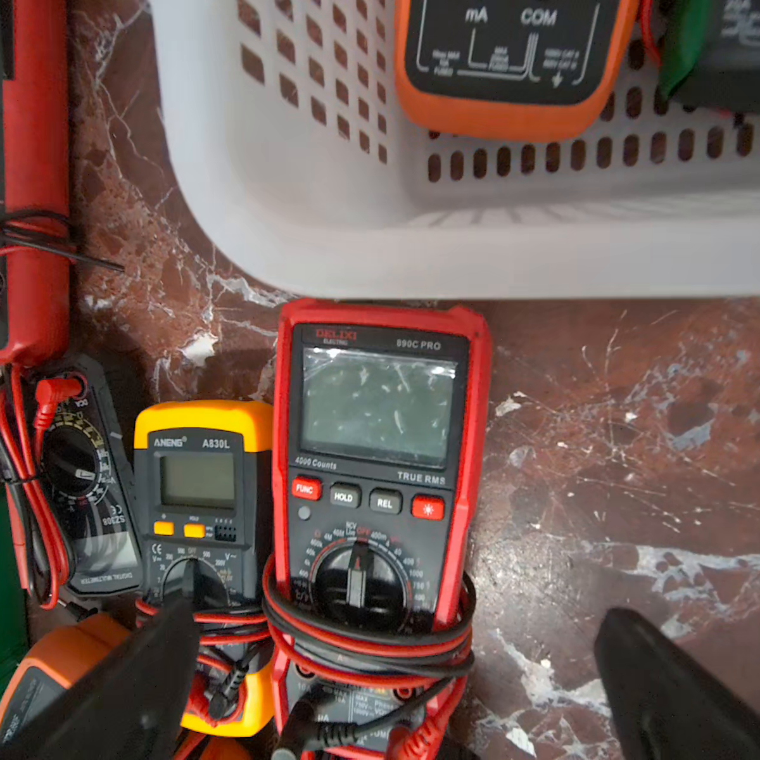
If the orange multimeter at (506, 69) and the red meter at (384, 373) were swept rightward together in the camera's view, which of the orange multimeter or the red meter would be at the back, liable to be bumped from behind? The red meter.
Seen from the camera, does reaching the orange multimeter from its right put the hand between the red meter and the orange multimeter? No.
